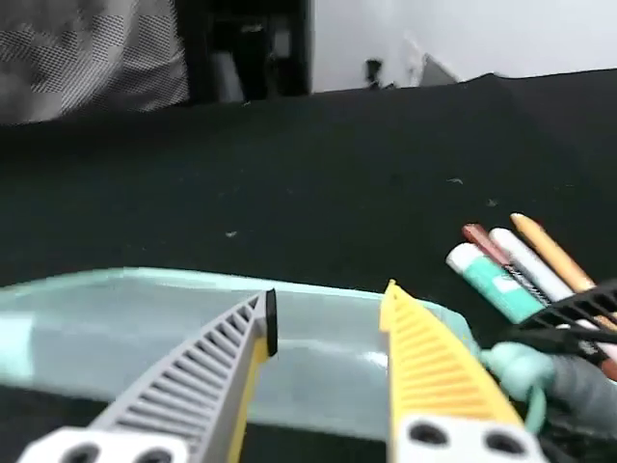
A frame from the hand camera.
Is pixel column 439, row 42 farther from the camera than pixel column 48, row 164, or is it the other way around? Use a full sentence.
Checking pixel column 439, row 42 against pixel column 48, row 164, the farther from the camera turns out to be pixel column 439, row 42.
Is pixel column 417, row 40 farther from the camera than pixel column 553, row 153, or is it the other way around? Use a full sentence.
Checking pixel column 417, row 40 against pixel column 553, row 153, the farther from the camera turns out to be pixel column 417, row 40.
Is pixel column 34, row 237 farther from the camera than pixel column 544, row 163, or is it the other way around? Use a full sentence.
Checking pixel column 34, row 237 against pixel column 544, row 163, the farther from the camera turns out to be pixel column 544, row 163.
